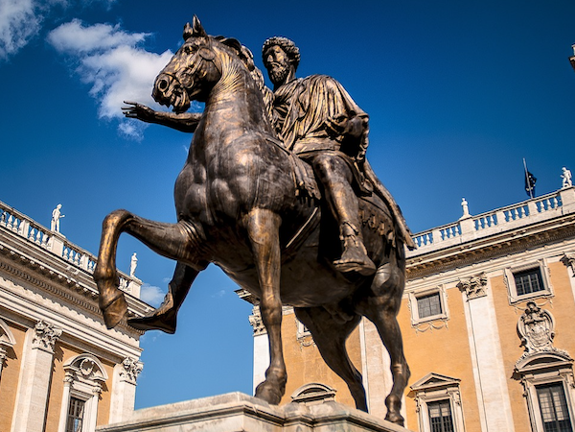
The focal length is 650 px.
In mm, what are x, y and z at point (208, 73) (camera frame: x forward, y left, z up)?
(4574, 560, 1007)

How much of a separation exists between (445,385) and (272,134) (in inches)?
927

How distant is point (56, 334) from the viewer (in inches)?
936

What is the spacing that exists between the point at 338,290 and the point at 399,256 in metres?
0.74

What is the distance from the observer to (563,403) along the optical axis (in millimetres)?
23870

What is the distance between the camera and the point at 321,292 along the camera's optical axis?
15.3 feet

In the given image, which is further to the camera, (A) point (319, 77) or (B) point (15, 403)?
(B) point (15, 403)

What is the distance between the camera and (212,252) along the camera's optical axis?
427 centimetres

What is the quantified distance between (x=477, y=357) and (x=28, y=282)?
17.5 meters

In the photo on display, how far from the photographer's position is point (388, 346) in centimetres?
488

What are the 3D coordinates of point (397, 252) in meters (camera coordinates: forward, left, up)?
(5.12, -0.86, -0.29)

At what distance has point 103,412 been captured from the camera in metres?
26.0

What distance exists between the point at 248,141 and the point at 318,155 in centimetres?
60

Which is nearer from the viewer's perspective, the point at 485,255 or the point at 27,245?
the point at 27,245

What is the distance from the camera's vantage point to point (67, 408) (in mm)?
23872

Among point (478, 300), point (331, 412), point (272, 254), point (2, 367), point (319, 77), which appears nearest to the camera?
point (331, 412)

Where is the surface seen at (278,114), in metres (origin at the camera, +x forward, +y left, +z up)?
(5.14, 0.07, 0.80)

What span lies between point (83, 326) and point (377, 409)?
12.3 m

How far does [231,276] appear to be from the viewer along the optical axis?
4560 mm

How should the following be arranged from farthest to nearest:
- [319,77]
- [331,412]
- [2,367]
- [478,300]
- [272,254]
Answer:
[478,300] > [2,367] > [319,77] > [272,254] > [331,412]

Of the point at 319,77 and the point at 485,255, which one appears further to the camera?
the point at 485,255

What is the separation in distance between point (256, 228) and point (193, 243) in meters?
0.49

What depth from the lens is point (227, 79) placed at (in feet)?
15.2
